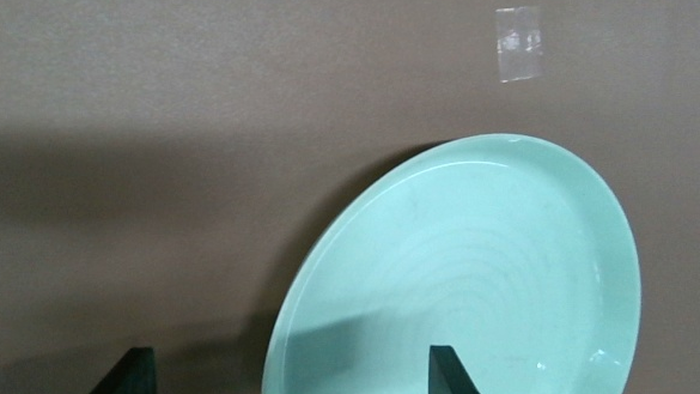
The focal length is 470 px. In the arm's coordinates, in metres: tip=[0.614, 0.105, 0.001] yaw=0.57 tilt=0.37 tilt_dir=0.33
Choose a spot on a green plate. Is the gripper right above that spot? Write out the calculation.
Green plate: pixel (491, 248)
Going straight down, the gripper lands at: (287, 349)
Gap right in the image ≈ 0.094 m
Gap up in the image ≈ 0.024 m
Image right, in the arm's axes = (cos(yaw), sin(yaw)) = (cos(0.57), sin(0.57)) = (0.842, 0.540)
Image up, in the arm's axes = (-sin(yaw), cos(yaw)) = (-0.540, 0.842)
Move = gap right * image right + gap up * image up = 0.094 * (0.842, 0.540) + 0.024 * (-0.540, 0.842) = (0.066, 0.071) m
New position = tip + move = (0.614, 0.105) + (0.066, 0.071) = (0.680, 0.176) m
Length of the move = sqrt(0.066^2 + 0.071^2) = 0.097 m
Lined up (within 0.02 m)? 0.097 >= 0.02, so no
